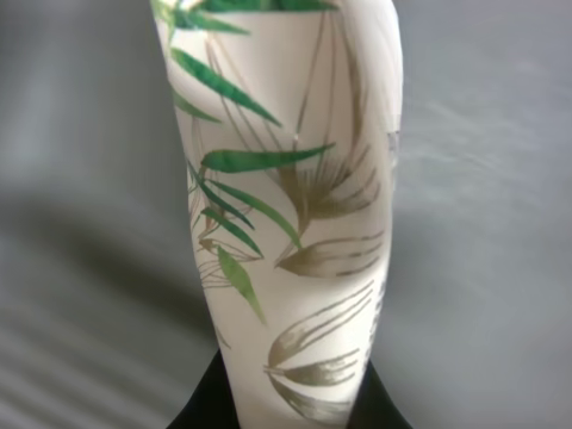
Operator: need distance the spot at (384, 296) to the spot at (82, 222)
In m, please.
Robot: roughly 0.093m
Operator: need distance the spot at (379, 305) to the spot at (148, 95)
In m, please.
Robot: roughly 0.088m
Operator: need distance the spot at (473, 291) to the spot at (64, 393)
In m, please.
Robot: roughly 0.137m
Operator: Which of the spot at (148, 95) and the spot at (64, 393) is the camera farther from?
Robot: I think the spot at (64, 393).
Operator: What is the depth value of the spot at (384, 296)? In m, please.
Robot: Estimated at 0.112m.
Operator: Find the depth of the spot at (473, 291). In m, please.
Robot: About 0.109m.
